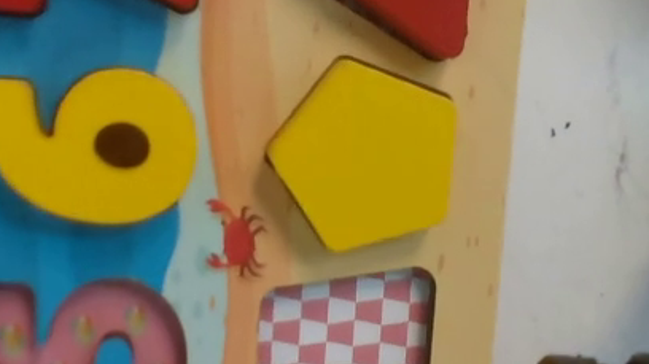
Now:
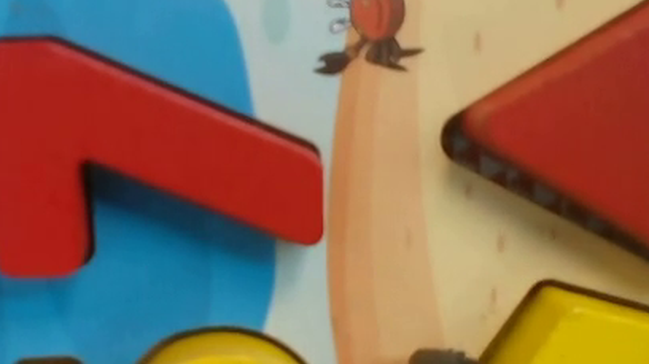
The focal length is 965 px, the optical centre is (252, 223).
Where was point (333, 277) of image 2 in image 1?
[204, 41]
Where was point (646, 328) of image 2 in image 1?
[399, 83]
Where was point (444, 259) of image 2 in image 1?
[278, 36]
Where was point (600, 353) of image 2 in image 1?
[369, 98]
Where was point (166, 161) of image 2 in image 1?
out of view
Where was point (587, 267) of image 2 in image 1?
[372, 51]
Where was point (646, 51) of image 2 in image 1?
out of view
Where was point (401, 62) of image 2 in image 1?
out of view
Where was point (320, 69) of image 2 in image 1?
out of view
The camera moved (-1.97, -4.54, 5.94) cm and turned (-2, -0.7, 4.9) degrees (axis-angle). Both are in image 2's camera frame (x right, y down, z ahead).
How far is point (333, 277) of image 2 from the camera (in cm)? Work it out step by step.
In image 1: (204, 41)
Lens distortion: small
Without the rotation = (204, 41) rotated by (2, 0.7, -4.9) degrees = (199, 10)
Disparity in y = 10 - 277 = -267 px
Pixels from centre = 10 - 223 = -213 px
Depth = (focal length * move down - pixels from centre * move ahead) / disparity = (965 * (-4.54) - (-213) * 5.94) / (-267) = (-4381.1 - (-1265.22)) / (-267) = -3115.88 / (-267) = 11.7 cm
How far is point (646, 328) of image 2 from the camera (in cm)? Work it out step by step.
In image 1: (399, 83)
Lens distortion: small
Without the rotation = (399, 83) rotated by (2, 0.7, -4.9) degrees = (398, 35)
Disparity in y = 35 - 328 = -293 px
Pixels from centre = 35 - 223 = -188 px
Depth = (focal length * move down - pixels from centre * move ahead) / disparity = (965 * (-4.54) - (-188) * 5.94) / (-293) = (-4381.1 - (-1116.72)) / (-293) = -3264.38 / (-293) = 11.1 cm
